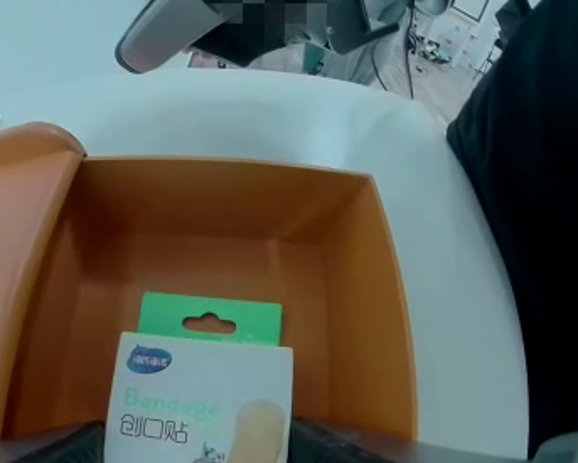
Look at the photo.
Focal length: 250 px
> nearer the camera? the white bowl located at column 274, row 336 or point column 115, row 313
White bowl not found.
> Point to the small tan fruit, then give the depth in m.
Small tan fruit not visible.
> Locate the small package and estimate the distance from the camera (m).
column 199, row 445, 0.065m
